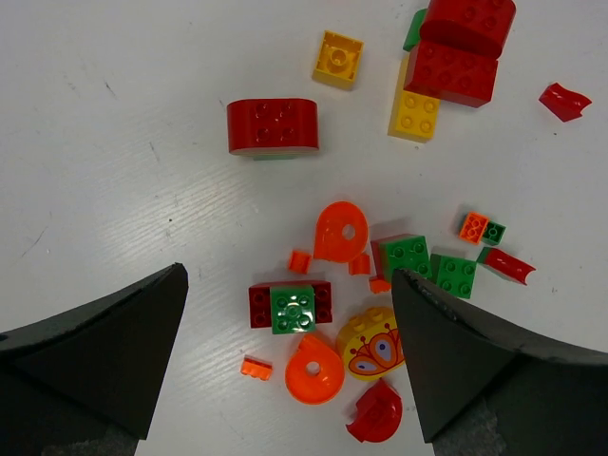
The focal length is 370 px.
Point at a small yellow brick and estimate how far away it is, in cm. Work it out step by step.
Pixel: (338, 57)
Opposite edges: (318, 55), (358, 66)
Size in the image = sqrt((358 - 318)^2 + (66 - 55)^2) = 41 px
Actual size ≈ 3.2 cm
Depth = focal length * actual size / size in the image = 370 * 3.2 / 41 = 28.9 cm
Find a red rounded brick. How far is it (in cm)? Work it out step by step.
Pixel: (273, 125)
Opposite edges: (227, 127), (318, 125)
Size in the image = sqrt((318 - 227)^2 + (127 - 125)^2) = 91 px
Actual size ≈ 6.1 cm
Depth = focal length * actual size / size in the image = 370 * 6.1 / 91 = 24.8 cm
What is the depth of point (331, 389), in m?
0.29
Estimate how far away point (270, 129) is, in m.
0.24
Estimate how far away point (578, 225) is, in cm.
33.1
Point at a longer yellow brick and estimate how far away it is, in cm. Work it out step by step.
Pixel: (415, 112)
Opposite edges: (394, 94), (440, 104)
Size in the image = sqrt((440 - 394)^2 + (104 - 94)^2) = 47 px
Actual size ≈ 3.7 cm
Depth = focal length * actual size / size in the image = 370 * 3.7 / 47 = 29.1 cm
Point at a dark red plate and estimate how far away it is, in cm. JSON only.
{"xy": [260, 307], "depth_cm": 28.1}
